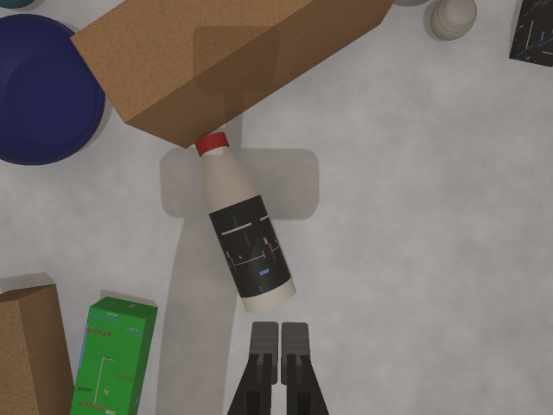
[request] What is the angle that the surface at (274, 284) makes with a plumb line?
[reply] 64°.
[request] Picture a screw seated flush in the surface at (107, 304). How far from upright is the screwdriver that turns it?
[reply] 90°.
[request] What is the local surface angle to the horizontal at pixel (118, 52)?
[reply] 0°.
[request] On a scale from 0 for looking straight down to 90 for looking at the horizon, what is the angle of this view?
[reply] 3°.
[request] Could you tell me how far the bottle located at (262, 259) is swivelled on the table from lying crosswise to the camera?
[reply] 70°.
